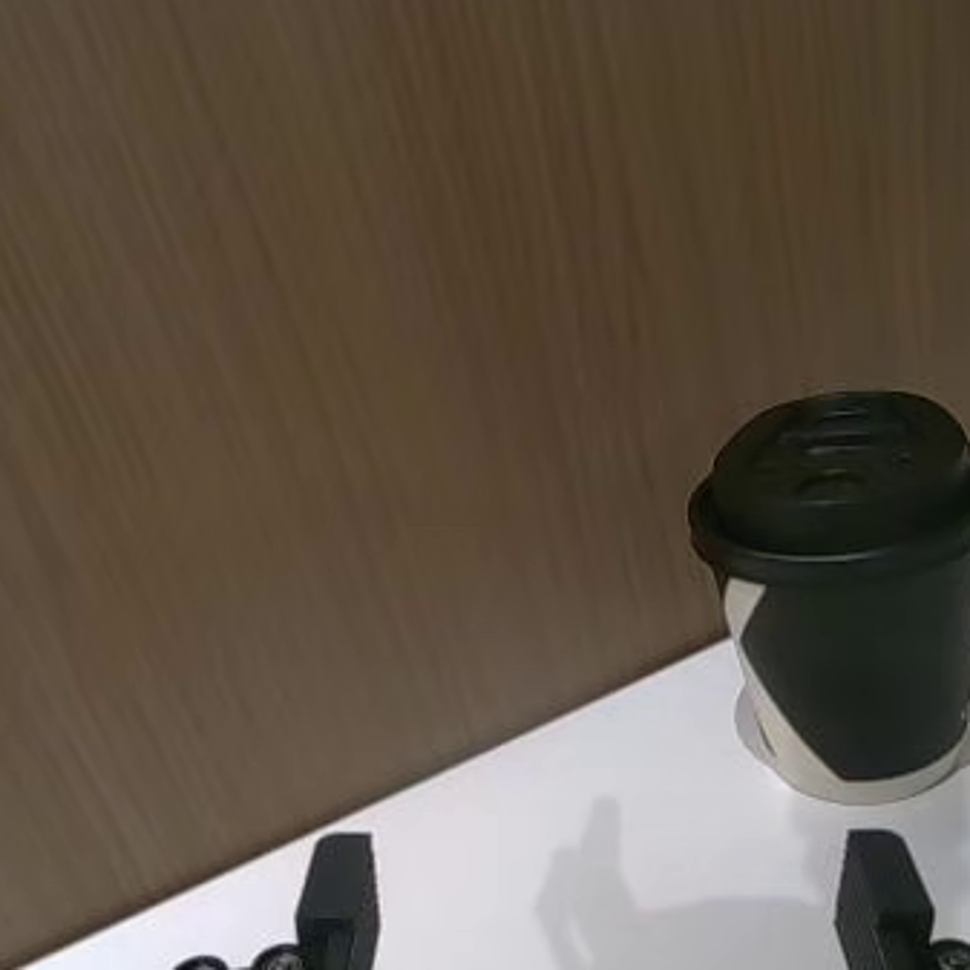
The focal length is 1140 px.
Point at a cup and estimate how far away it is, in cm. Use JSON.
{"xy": [847, 508], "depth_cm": 29.5}
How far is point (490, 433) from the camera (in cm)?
38.2
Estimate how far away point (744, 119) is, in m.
0.378
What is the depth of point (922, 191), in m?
0.420
